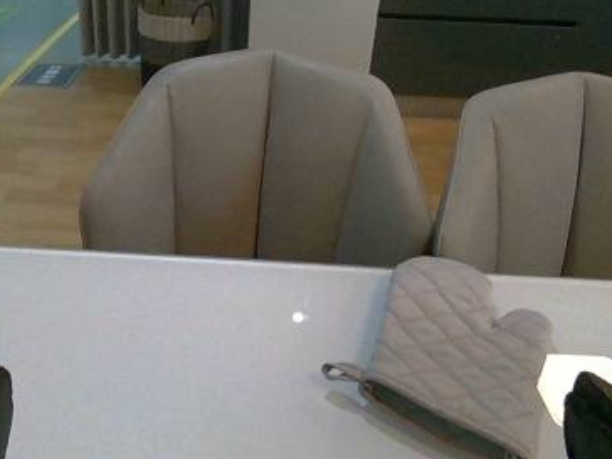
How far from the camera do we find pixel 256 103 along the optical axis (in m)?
0.916

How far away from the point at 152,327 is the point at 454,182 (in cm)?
43.5

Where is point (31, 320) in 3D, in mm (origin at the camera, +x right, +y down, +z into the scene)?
(-278, 92, 650)

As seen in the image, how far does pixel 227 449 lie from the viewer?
0.528 meters

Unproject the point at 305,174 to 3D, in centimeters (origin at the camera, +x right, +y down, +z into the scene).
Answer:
(-0.3, -7.6, 93.5)

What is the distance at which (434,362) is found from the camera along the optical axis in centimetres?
59.6

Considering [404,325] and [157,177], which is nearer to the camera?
[404,325]

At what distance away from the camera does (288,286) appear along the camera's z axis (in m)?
0.743

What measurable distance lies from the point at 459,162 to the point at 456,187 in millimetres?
36

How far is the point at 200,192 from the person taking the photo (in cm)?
94.6

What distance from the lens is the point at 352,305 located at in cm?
71.6

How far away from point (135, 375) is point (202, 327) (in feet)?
0.309

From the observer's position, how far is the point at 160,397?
1.878 ft

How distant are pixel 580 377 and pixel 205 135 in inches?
33.39

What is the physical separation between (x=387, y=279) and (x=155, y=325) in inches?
10.50

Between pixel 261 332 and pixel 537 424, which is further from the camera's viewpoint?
pixel 261 332

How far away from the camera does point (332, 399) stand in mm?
588

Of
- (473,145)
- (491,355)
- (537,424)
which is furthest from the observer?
(473,145)

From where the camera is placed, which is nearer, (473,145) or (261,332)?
(261,332)

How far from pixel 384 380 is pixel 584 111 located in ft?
1.771

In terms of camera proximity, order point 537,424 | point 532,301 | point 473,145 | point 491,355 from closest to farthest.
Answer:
point 537,424, point 491,355, point 532,301, point 473,145

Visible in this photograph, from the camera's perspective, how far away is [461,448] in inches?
21.57

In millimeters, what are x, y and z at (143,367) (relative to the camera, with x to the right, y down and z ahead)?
(-150, 127, 604)
